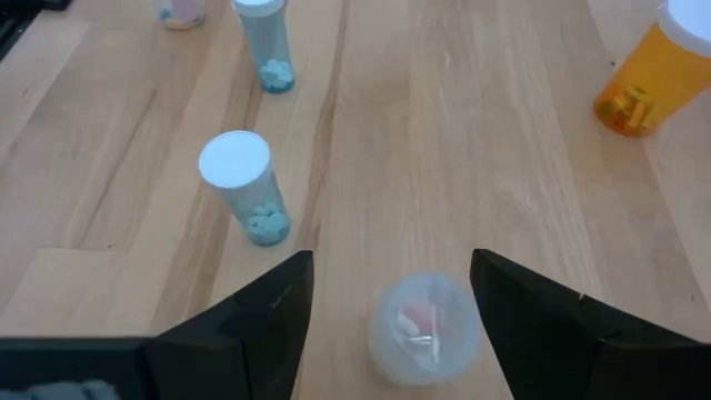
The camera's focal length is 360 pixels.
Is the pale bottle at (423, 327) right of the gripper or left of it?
right
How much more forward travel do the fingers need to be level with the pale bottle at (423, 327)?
approx. 34 millimeters
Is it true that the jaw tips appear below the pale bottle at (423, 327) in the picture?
no
